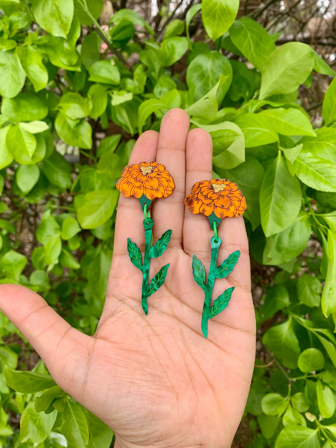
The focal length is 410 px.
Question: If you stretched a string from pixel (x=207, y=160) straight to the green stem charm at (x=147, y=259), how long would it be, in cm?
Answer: 6.3

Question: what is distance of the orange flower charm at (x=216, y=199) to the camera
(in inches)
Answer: 8.5

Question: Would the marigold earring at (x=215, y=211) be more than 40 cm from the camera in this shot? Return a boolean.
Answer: false

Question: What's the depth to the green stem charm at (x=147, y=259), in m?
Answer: 0.222

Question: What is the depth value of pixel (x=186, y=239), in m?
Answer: 0.231

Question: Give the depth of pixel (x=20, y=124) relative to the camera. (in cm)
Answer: 20.9

